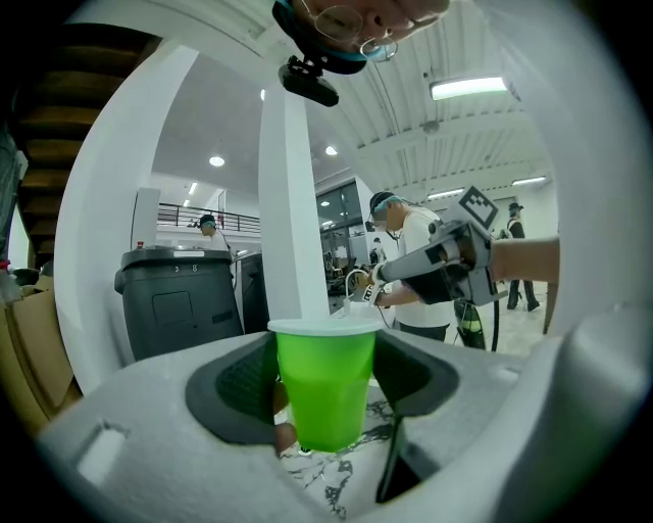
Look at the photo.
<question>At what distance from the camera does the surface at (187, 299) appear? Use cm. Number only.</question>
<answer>50.0</answer>
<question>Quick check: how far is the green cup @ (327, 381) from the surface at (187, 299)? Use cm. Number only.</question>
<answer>73.5</answer>
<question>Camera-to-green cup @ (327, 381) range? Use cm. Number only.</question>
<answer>6.4</answer>
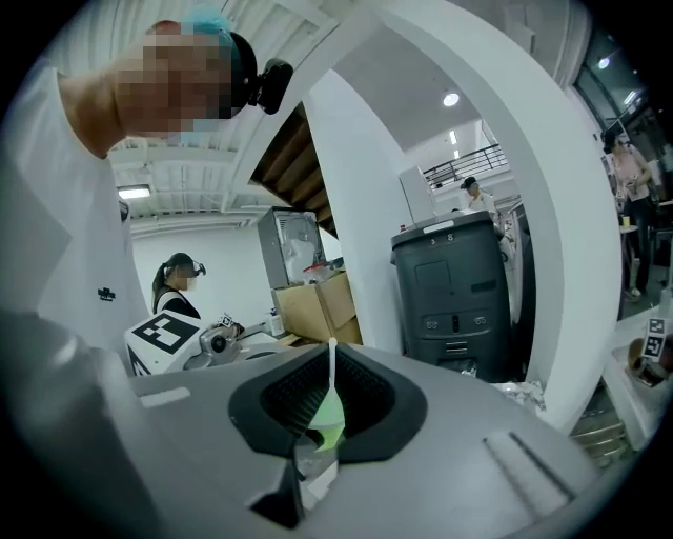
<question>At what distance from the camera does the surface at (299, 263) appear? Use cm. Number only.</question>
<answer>160.1</answer>
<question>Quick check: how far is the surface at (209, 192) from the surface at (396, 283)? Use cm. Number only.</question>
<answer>285.3</answer>
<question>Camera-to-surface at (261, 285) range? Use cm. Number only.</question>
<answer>310.6</answer>
